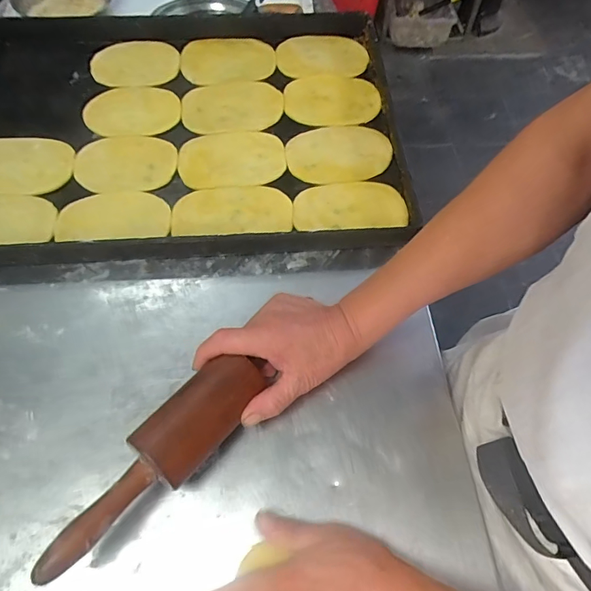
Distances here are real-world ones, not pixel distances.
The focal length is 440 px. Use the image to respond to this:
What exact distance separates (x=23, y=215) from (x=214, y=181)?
23.1 centimetres

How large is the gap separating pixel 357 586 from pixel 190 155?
0.510 metres

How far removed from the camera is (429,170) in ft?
5.359

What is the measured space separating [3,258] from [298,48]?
1.700 ft

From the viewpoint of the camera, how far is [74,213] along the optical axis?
0.526 meters

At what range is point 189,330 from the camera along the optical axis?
478mm

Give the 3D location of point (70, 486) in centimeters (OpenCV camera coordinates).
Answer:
(-20.2, 17.1, 39.5)

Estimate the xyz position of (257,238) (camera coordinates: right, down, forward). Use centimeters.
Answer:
(-4.2, -6.3, 49.2)

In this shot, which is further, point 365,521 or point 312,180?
point 312,180

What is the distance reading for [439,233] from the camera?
15.76 inches

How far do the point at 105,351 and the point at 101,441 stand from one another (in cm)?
9.2

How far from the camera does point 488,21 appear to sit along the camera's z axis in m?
2.011

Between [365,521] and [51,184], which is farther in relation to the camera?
[51,184]

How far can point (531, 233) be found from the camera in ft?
1.219

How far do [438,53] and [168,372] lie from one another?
2101 millimetres

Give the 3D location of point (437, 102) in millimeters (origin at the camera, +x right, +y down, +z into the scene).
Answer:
(606, -823, 1870)

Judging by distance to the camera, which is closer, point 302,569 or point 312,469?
point 302,569

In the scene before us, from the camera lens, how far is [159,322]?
479mm

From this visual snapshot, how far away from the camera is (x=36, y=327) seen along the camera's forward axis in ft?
1.528

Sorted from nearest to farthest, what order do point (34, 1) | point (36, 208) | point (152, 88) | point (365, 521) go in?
point (365, 521) < point (36, 208) < point (152, 88) < point (34, 1)

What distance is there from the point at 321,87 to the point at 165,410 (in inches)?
20.25

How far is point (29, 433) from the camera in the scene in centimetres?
41.6

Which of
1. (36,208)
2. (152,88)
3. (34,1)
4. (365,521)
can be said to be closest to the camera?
(365,521)
